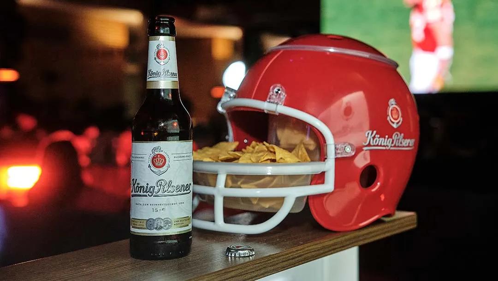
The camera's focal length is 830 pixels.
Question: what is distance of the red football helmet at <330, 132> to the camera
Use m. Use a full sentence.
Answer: Looking through the camera, the red football helmet at <330, 132> is about 0.917 m away.

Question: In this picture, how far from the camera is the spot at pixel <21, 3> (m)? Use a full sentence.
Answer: Relative to the camera, the spot at pixel <21, 3> sits at a depth of 0.842 m.

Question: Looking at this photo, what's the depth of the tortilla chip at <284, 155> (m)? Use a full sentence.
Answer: The distance from the camera to the tortilla chip at <284, 155> is 0.912 m.

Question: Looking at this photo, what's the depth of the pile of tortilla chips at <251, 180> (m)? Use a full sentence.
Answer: Relative to the camera, the pile of tortilla chips at <251, 180> sits at a depth of 0.896 m.

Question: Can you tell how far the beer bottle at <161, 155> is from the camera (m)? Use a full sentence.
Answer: The depth of the beer bottle at <161, 155> is 0.807 m.

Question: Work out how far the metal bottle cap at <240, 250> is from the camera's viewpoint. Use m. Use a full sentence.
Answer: In this image, the depth of the metal bottle cap at <240, 250> is roughly 0.827 m.

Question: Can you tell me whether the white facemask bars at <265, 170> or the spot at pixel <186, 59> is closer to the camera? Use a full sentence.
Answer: Checking the white facemask bars at <265, 170> against the spot at pixel <186, 59>, the one with less depth is the white facemask bars at <265, 170>.

